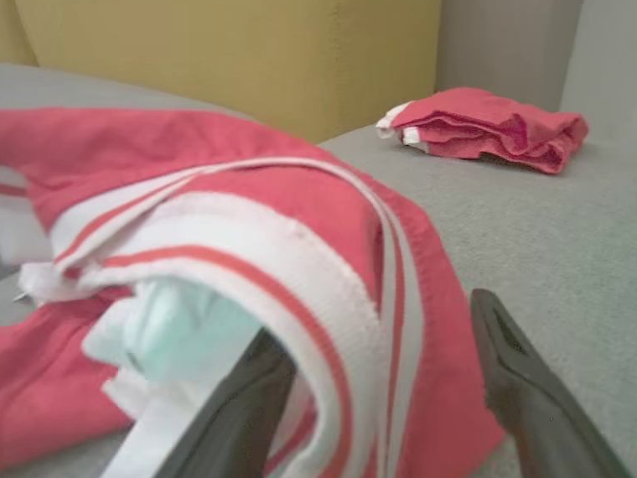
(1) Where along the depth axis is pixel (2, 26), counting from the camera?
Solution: Roughly 1.370 m.
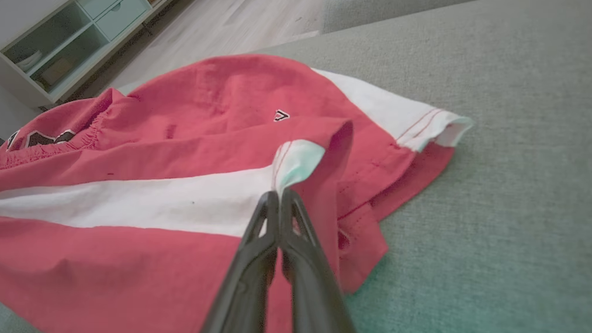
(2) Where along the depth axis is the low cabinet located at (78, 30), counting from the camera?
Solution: Roughly 1.734 m.
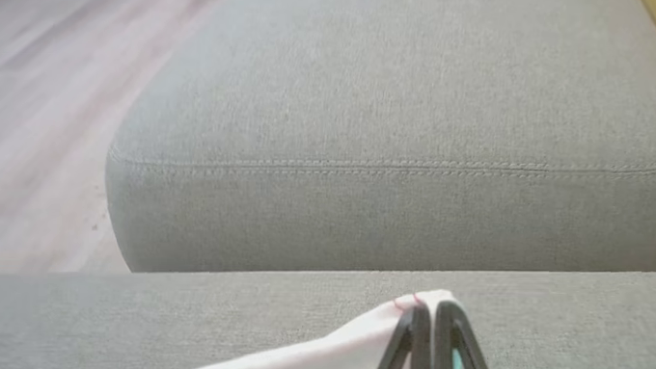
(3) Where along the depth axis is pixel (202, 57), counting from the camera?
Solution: Roughly 0.539 m.
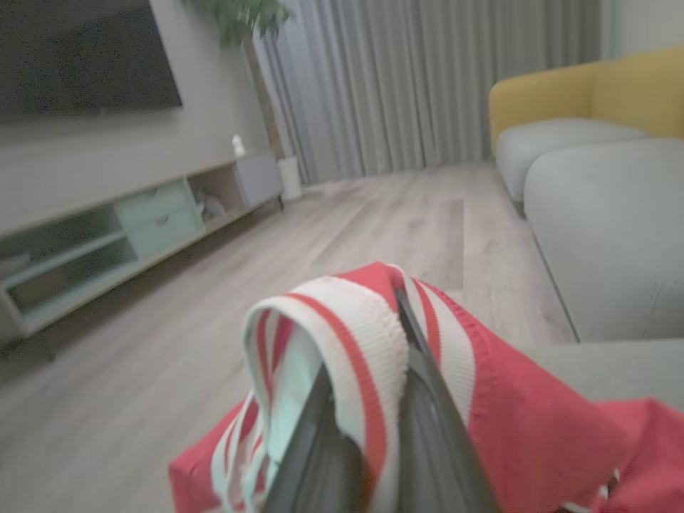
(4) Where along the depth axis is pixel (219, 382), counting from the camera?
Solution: Roughly 1.039 m.
